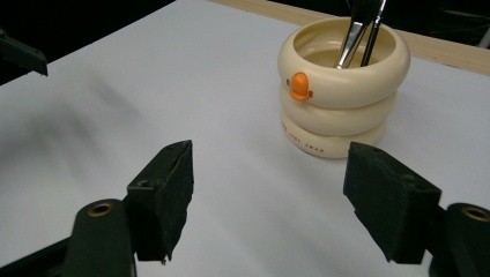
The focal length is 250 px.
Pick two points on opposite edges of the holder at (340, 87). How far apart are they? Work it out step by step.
True size ≈ 12.6 cm
Opposite edges: (343, 17), (343, 157)
Size in pixels = 157 - 17 = 140 px
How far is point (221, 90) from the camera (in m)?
0.343
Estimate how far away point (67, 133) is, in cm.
33.5
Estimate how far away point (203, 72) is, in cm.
37.9
